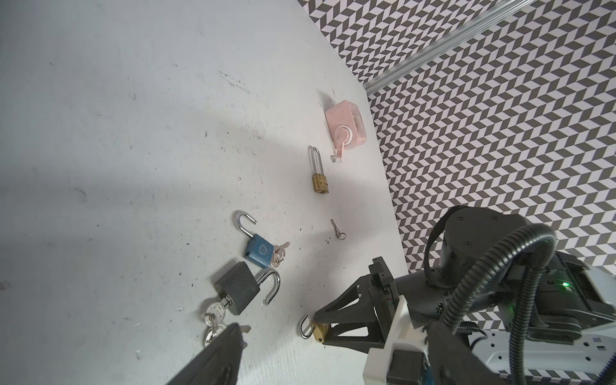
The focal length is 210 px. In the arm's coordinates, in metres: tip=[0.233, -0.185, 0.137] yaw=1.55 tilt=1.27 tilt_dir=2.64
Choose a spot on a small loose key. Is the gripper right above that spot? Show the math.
Small loose key: pixel (338, 233)
Where the gripper would land: (187, 343)
Error right in the image: about 0.201 m
Error up in the image: about 0.157 m
Image right, in the arm's axes = (cos(yaw), sin(yaw)) = (cos(1.55), sin(1.55)) = (0.021, 1.000)
Image up, in the arm's axes = (-sin(yaw), cos(yaw)) = (-1.000, 0.021)
Move = error right * image right + error up * image up = 0.201 * (0.021, 1.000) + 0.157 * (-1.000, 0.021) = (-0.153, 0.204) m
Target = tip + move = (0.233, -0.185) + (-0.153, 0.204) = (0.080, 0.019) m
Length of the move = sqrt((-0.153)^2 + 0.204^2) = 0.255 m
Lined up (within 0.02 m)? 0.255 >= 0.02, so no
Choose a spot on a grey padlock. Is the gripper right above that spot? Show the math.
Grey padlock: pixel (238, 286)
Where the gripper would land: (187, 343)
Error right in the image: about 0.024 m
Error up in the image: about 0.039 m
Image right, in the arm's axes = (cos(yaw), sin(yaw)) = (cos(1.55), sin(1.55)) = (0.021, 1.000)
Image up, in the arm's axes = (-sin(yaw), cos(yaw)) = (-1.000, 0.021)
Move = error right * image right + error up * image up = 0.024 * (0.021, 1.000) + 0.039 * (-1.000, 0.021) = (-0.038, 0.025) m
Target = tip + move = (0.233, -0.185) + (-0.038, 0.025) = (0.195, -0.160) m
Length of the move = sqrt((-0.038)^2 + 0.025^2) = 0.045 m
Lined up (within 0.02 m)? 0.045 >= 0.02, so no
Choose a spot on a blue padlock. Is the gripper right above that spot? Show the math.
Blue padlock: pixel (262, 255)
Where the gripper would land: (187, 343)
Error right in the image: about 0.045 m
Error up in the image: about 0.071 m
Image right, in the arm's axes = (cos(yaw), sin(yaw)) = (cos(1.55), sin(1.55)) = (0.021, 1.000)
Image up, in the arm's axes = (-sin(yaw), cos(yaw)) = (-1.000, 0.021)
Move = error right * image right + error up * image up = 0.045 * (0.021, 1.000) + 0.071 * (-1.000, 0.021) = (-0.070, 0.046) m
Target = tip + move = (0.233, -0.185) + (-0.070, 0.046) = (0.163, -0.139) m
Length of the move = sqrt((-0.070)^2 + 0.046^2) = 0.084 m
Lined up (within 0.02 m)? 0.084 >= 0.02, so no
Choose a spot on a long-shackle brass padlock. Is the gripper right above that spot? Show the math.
Long-shackle brass padlock: pixel (320, 182)
Where the gripper would land: (187, 343)
Error right in the image: about 0.128 m
Error up in the image: about 0.209 m
Image right, in the arm's axes = (cos(yaw), sin(yaw)) = (cos(1.55), sin(1.55)) = (0.021, 1.000)
Image up, in the arm's axes = (-sin(yaw), cos(yaw)) = (-1.000, 0.021)
Move = error right * image right + error up * image up = 0.128 * (0.021, 1.000) + 0.209 * (-1.000, 0.021) = (-0.206, 0.132) m
Target = tip + move = (0.233, -0.185) + (-0.206, 0.132) = (0.027, -0.053) m
Length of the move = sqrt((-0.206)^2 + 0.132^2) = 0.245 m
Lined up (within 0.02 m)? 0.245 >= 0.02, so no
